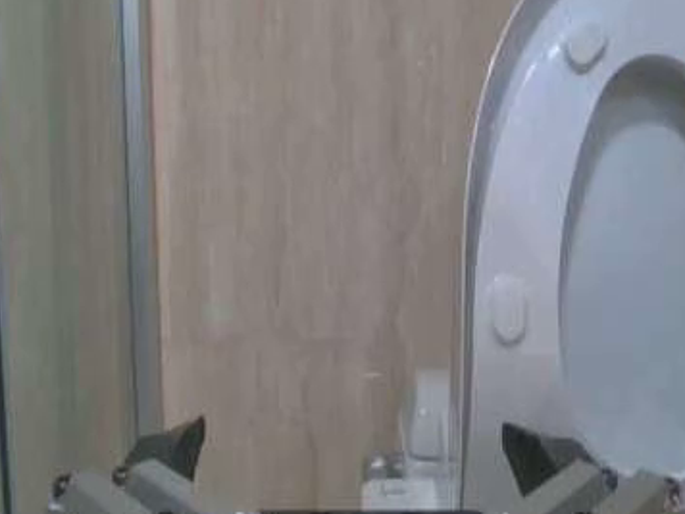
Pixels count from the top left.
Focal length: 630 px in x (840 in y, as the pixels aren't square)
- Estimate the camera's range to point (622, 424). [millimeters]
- It's roughly 649 mm from the lens.
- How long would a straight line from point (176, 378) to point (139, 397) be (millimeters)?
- Approximately 58 mm.
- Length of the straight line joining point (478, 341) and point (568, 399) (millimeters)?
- My estimate is 95 mm.
